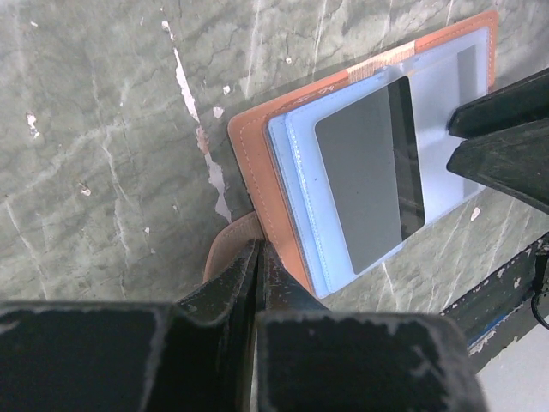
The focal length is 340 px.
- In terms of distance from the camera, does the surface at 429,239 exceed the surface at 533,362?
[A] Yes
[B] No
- B
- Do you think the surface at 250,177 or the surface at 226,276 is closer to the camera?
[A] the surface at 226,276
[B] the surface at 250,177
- A
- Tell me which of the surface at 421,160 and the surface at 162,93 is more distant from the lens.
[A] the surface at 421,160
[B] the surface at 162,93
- A
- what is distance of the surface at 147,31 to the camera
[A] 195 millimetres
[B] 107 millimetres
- B
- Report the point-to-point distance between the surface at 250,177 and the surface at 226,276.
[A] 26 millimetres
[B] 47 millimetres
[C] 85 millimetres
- B
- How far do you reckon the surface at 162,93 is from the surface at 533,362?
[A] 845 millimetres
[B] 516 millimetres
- B
